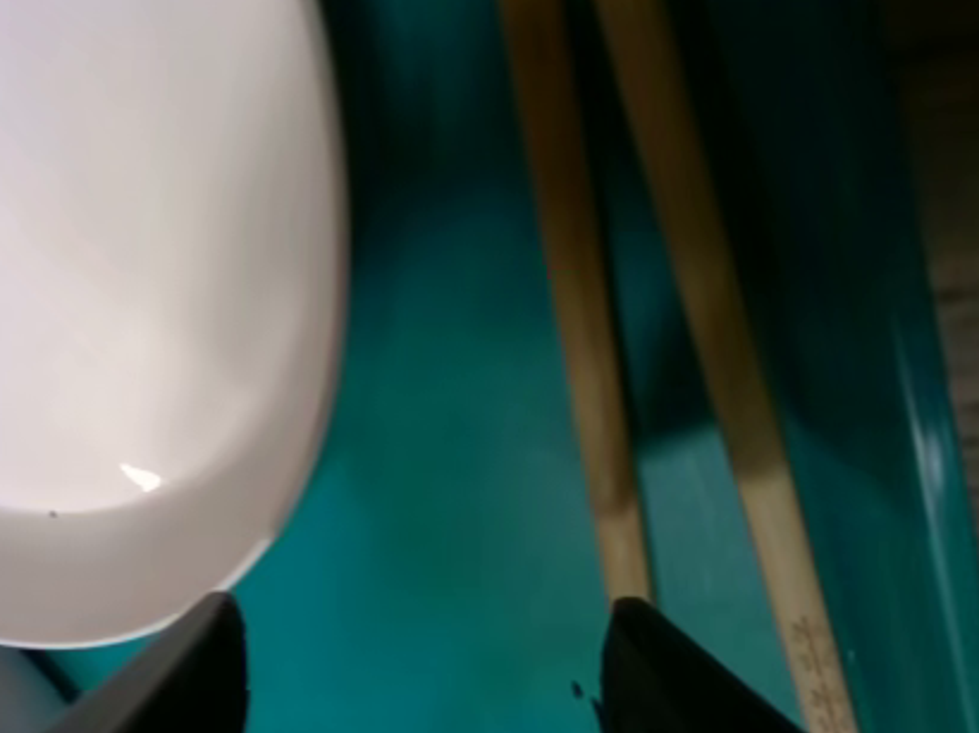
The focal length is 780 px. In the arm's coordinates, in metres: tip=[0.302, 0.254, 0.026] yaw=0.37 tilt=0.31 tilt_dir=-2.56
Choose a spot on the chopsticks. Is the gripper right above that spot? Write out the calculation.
Chopsticks: at (574, 285)
Where the gripper would land: (484, 475)
Offset right in the picture ≈ 0.010 m
Offset up in the picture ≈ 0.035 m
Picture right, in the arm's axes = (cos(yaw), sin(yaw)) = (cos(0.37), sin(0.37)) = (0.932, 0.362)
Picture up, in the arm's axes = (-sin(yaw), cos(yaw)) = (-0.362, 0.932)
Move = offset right × picture right + offset up × picture up = 0.010 × (0.932, 0.362) + 0.035 × (-0.362, 0.932) = (-0.003, 0.036) m
New position = tip + move = (0.302, 0.254) + (-0.003, 0.036) = (0.299, 0.290) m
Distance to move = √((-0.003)² + 0.036²) = 0.036 m
Lined up (within 0.02 m)? 0.036 ≥ 0.02, so no
